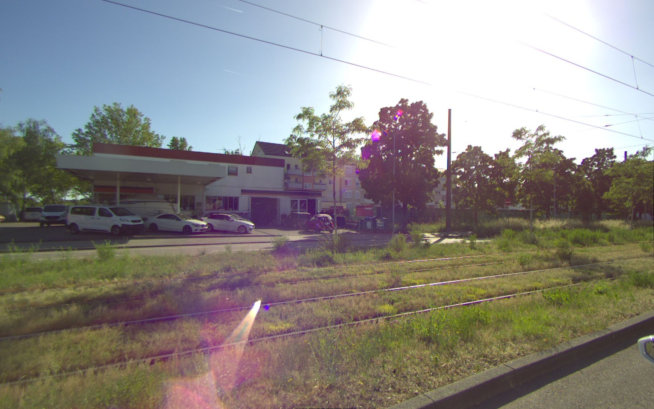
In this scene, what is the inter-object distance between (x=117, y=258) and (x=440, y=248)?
1126 cm

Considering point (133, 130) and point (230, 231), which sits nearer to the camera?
point (230, 231)

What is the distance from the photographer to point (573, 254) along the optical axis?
1170cm

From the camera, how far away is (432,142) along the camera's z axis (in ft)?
101

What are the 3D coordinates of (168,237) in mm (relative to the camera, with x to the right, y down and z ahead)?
(-10020, 1842, 20875)

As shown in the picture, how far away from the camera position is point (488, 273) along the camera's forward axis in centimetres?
825

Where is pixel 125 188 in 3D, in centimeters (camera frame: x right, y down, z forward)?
(-1924, -168, 3162)

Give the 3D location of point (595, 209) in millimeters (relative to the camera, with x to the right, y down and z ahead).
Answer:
(42953, 393, 54115)

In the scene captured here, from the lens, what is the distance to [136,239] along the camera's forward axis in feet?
64.6

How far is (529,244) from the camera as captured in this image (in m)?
15.7

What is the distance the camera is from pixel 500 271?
27.9ft

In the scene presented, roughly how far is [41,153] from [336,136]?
62.4m

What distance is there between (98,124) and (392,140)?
4901 centimetres

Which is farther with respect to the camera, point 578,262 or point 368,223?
point 368,223

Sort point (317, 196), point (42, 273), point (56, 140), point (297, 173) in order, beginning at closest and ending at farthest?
point (42, 273) < point (317, 196) < point (56, 140) < point (297, 173)

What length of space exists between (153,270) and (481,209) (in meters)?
43.5

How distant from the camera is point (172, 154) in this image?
33.5 meters

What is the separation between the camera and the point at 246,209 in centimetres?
3587

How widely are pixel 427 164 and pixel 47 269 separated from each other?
1181 inches

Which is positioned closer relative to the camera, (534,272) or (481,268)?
(534,272)

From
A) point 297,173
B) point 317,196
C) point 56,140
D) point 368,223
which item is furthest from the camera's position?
point 297,173

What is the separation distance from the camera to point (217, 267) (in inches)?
364

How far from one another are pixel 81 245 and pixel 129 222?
533 cm
